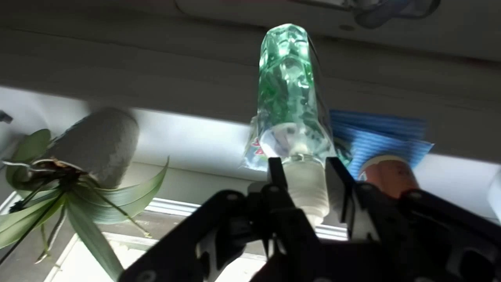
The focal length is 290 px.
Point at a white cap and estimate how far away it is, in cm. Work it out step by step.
Pixel: (305, 173)
Opposite edges: (302, 161), (315, 225)
Size in pixels = sqrt((315 - 302)^2 + (225 - 161)^2) = 65 px
Real size: about 3.8 cm
Distance = focal length * real size / size in pixels = 290 * 3.8 / 65 = 17.0 cm
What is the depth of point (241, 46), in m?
0.502
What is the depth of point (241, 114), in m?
0.362
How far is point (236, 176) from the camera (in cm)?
42.0
